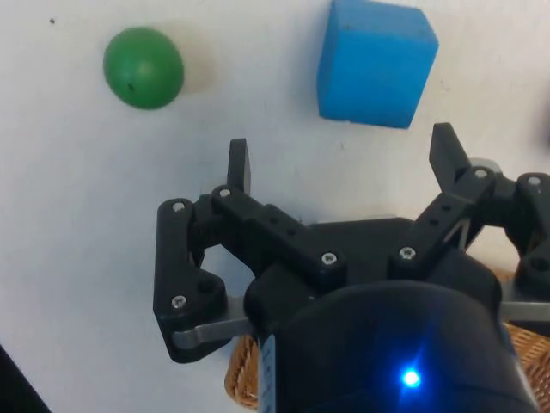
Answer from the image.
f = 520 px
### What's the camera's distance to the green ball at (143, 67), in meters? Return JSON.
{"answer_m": 0.275}

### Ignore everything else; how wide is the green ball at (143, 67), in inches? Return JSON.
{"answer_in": 1.7}

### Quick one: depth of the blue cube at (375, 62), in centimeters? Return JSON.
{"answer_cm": 25.6}

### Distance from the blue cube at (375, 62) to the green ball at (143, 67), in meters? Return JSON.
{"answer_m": 0.119}

